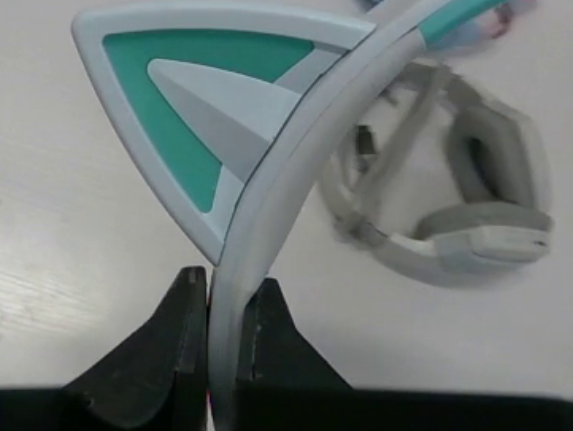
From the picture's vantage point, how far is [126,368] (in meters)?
0.09

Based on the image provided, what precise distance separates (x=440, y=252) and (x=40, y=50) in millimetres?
373

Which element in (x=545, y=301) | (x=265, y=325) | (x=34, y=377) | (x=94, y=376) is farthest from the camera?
(x=545, y=301)

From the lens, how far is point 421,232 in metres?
0.54

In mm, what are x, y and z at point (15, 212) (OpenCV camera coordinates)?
(-212, -2, 476)

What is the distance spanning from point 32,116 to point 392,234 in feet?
1.02

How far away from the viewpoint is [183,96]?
0.379ft

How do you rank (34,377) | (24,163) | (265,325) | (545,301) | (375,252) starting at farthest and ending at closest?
(545,301) > (375,252) > (24,163) > (34,377) > (265,325)

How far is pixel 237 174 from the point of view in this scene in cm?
11.9

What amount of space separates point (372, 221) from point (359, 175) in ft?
0.20

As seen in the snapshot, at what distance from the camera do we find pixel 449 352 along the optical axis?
57.8cm

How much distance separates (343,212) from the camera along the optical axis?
1.756 ft

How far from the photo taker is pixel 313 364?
0.292 feet

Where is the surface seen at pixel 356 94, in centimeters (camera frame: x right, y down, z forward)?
(1.3, -2.2, 11.4)

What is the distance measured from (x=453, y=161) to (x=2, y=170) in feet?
1.34

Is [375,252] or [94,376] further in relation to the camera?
[375,252]

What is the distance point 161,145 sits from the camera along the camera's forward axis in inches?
4.61

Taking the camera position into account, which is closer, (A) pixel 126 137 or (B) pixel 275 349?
(B) pixel 275 349

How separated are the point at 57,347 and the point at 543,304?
457 millimetres

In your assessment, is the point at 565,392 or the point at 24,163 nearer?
the point at 24,163

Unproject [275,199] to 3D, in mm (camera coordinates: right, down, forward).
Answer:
(-2, -3, 118)

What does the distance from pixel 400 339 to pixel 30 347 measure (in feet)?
1.03

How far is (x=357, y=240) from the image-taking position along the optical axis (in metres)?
0.57
